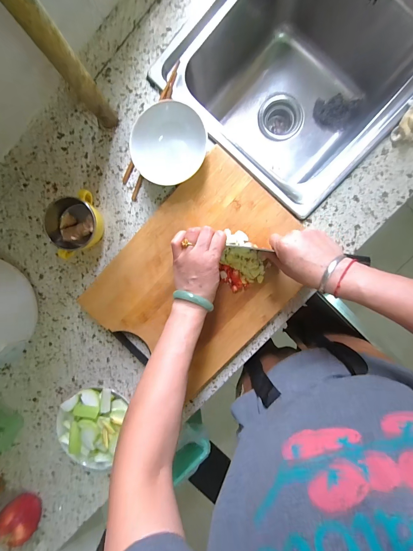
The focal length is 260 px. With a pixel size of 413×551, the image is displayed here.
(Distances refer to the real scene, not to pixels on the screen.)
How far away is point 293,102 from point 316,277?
21.65 inches

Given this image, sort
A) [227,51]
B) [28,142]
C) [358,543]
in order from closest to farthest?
[358,543] < [28,142] < [227,51]

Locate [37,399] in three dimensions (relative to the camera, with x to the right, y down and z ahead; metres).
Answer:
(-0.362, 0.265, 0.560)

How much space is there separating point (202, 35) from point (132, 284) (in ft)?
1.553

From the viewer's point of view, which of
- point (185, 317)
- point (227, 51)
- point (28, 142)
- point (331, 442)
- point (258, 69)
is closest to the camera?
point (331, 442)

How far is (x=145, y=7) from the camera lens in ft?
1.556

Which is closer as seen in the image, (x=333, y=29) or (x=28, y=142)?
(x=28, y=142)

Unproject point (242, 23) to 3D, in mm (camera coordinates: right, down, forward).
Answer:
(75, -528, 548)

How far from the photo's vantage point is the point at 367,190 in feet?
1.564

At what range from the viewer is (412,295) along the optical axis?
0.289 meters

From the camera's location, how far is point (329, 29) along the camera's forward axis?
612 mm

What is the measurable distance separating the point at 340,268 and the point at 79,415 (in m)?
0.522

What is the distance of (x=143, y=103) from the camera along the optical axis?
1.624ft

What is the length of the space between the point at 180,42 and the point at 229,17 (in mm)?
119

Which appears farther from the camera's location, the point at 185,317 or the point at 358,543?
the point at 185,317

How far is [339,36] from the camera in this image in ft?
2.030

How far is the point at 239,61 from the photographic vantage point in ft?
2.056

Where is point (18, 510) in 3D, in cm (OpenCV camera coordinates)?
(-38.0, 47.5, 53.0)

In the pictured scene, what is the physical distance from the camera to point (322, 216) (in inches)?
19.13

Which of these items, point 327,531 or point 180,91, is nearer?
point 327,531

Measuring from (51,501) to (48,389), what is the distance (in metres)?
0.259

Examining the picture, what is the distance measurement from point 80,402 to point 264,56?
2.950ft

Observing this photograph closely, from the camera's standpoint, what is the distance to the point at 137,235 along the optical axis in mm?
494
